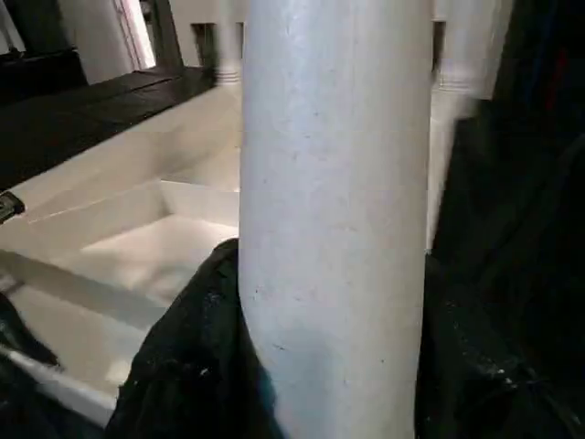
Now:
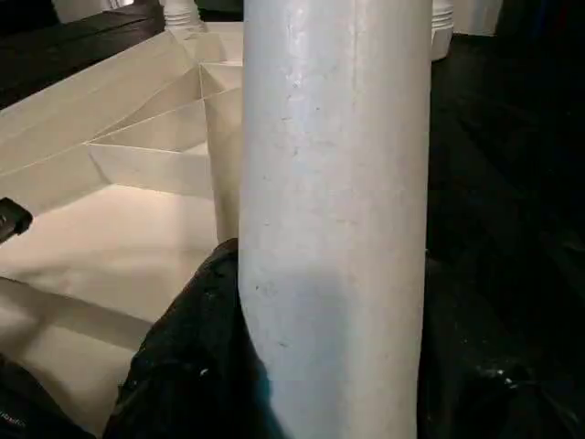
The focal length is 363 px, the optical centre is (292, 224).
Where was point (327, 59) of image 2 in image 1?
moved
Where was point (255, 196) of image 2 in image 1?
moved
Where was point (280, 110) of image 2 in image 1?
moved
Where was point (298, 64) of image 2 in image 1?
moved
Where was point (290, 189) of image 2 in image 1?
moved
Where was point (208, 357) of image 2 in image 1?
on the gripper
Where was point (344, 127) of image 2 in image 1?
moved
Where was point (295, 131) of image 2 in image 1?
moved
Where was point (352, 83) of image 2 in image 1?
moved
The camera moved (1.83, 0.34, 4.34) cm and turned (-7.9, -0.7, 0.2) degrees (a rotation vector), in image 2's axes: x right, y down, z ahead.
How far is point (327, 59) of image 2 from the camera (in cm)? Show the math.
Match in image 1: it moved, so can't triangulate
Depth by eye ≈ 6.6 cm
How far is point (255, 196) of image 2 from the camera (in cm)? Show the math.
Match in image 1: it moved, so can't triangulate
Depth by eye ≈ 7.5 cm
